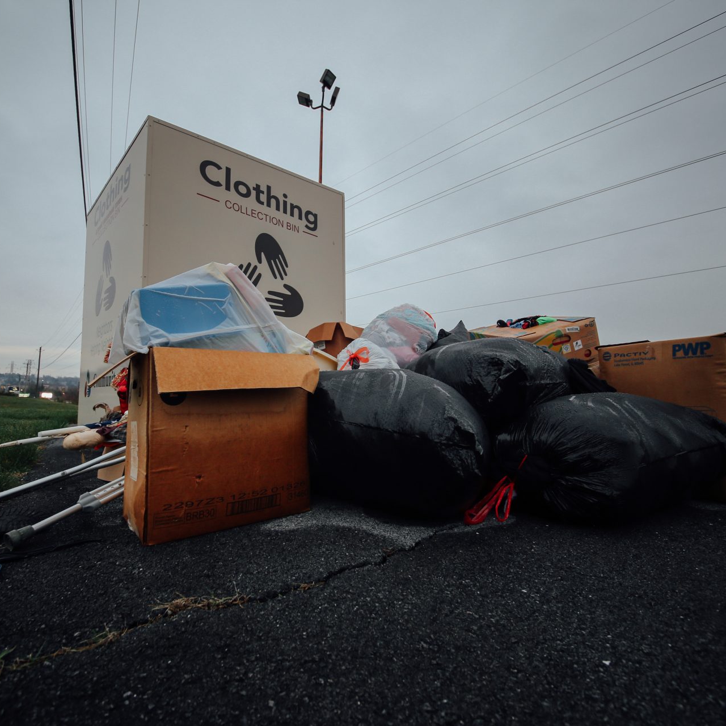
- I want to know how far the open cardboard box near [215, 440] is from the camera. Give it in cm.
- ~112.4 centimeters
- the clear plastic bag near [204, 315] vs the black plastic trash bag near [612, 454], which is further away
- the clear plastic bag
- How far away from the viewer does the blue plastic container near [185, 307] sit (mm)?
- ~1277 millimeters
